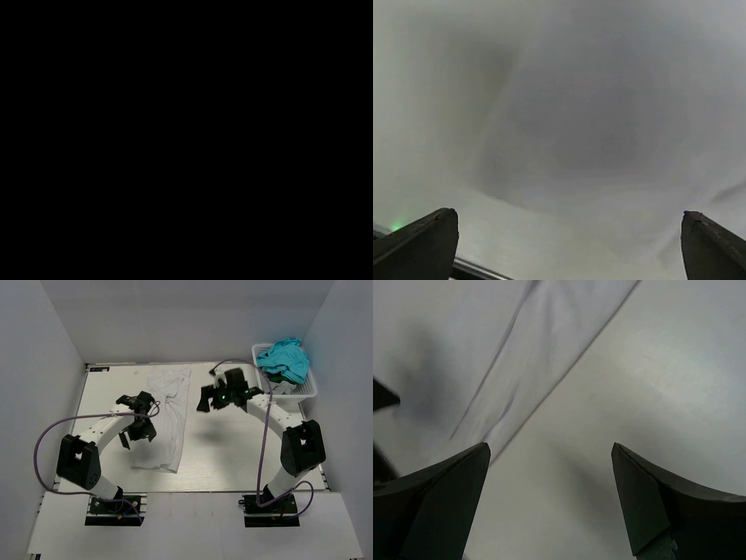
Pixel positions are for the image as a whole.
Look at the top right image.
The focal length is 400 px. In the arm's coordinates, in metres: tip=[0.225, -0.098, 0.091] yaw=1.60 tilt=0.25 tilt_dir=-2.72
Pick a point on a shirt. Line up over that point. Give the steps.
Shirt: at (722, 78)
Spot straight below the gripper: (587, 112)
Error right in the image ≈ 0.066 m
Error up in the image ≈ 0.024 m
Image right, in the arm's axes = (cos(yaw), sin(yaw)) = (cos(1.60), sin(1.60)) = (-0.029, 1.000)
Image up, in the arm's axes = (-sin(yaw), cos(yaw)) = (-1.000, -0.029)
Move = error right * image right + error up * image up = 0.066 * (-0.029, 1.000) + 0.024 * (-1.000, -0.029) = (-0.026, 0.065) m
Target = tip + move = (0.225, -0.098) + (-0.026, 0.065) = (0.199, -0.033) m
Distance to move = sqrt((-0.026)^2 + 0.065^2) = 0.070 m
Lined up before the move (within 0.02 m)? 0.070 >= 0.02, so no
